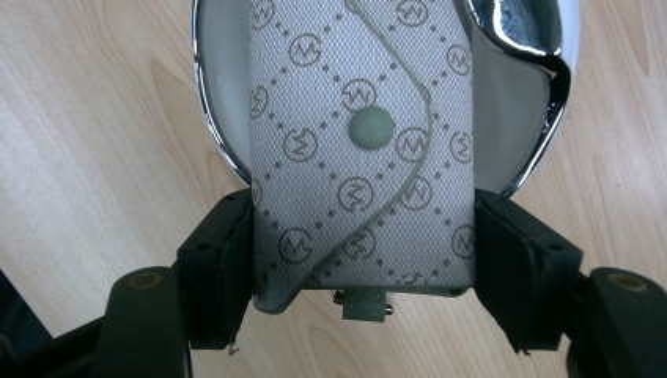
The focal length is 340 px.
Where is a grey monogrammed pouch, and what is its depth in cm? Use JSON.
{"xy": [364, 210], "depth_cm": 7.4}
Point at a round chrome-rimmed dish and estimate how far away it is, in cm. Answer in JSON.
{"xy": [524, 35], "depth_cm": 8.9}
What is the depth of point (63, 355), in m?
0.059
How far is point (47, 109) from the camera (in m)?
0.180
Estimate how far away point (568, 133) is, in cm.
22.7
